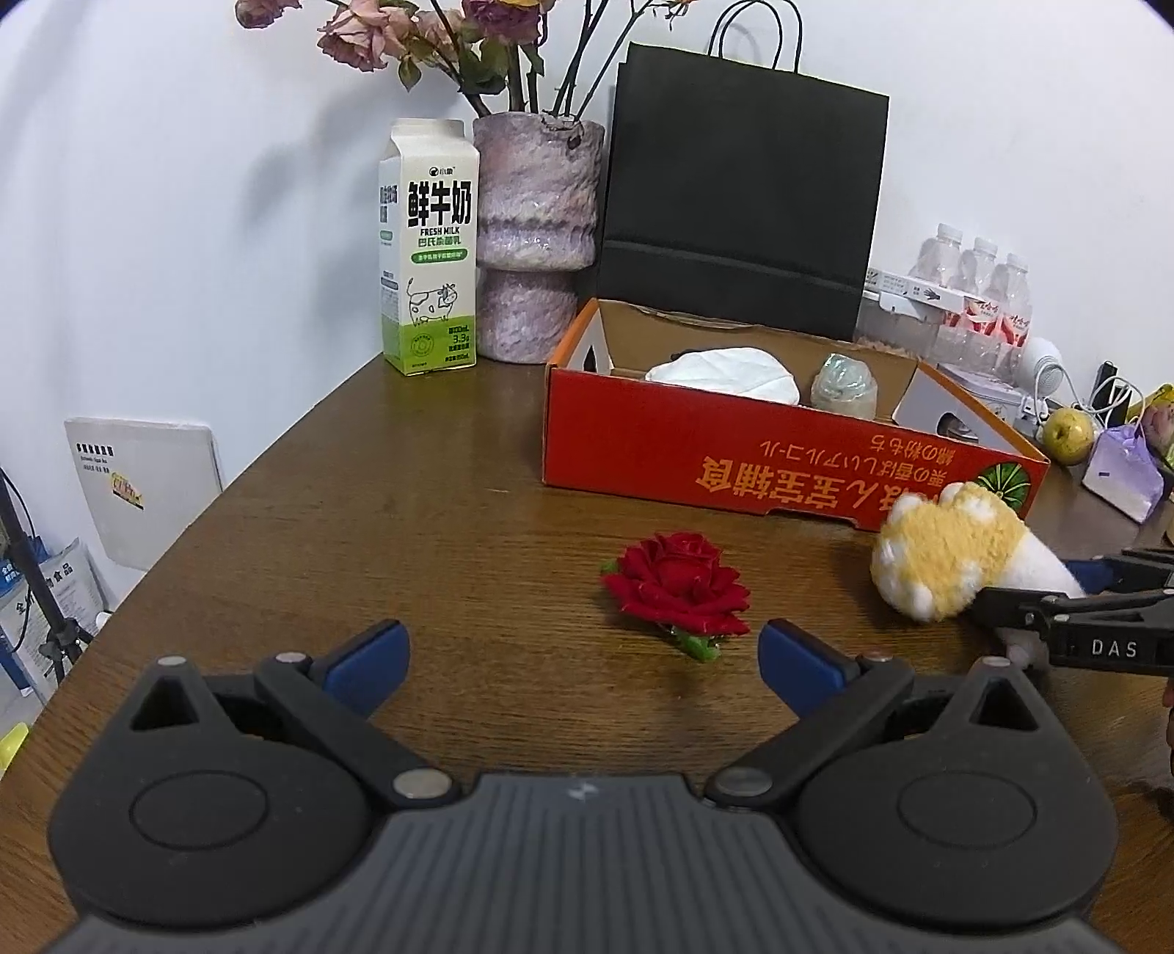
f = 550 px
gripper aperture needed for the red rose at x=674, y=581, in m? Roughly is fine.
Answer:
About 0.05 m
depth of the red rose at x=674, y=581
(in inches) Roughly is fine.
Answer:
About 8 in
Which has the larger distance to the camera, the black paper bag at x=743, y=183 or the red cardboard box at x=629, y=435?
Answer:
The black paper bag
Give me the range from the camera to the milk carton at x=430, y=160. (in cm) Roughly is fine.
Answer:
About 38 cm
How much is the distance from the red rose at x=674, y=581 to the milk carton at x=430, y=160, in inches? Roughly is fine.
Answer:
About 15 in
